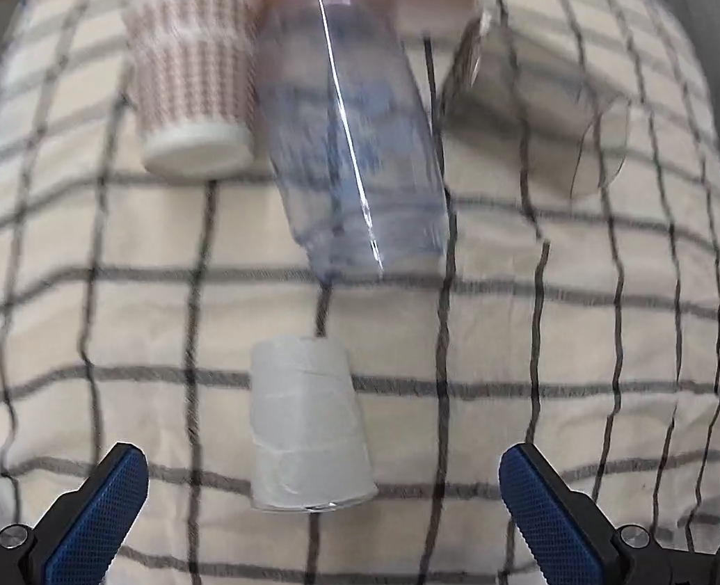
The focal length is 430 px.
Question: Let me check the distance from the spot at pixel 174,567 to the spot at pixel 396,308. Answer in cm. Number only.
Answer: 17.6

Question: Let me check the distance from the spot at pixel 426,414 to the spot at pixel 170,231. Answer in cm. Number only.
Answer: 15.5

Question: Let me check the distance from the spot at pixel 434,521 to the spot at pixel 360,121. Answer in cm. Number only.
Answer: 18.8

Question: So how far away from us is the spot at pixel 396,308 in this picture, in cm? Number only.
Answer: 20.4

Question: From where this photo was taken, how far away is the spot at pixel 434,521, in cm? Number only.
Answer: 19.2

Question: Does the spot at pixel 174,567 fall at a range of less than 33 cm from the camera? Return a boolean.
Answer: true

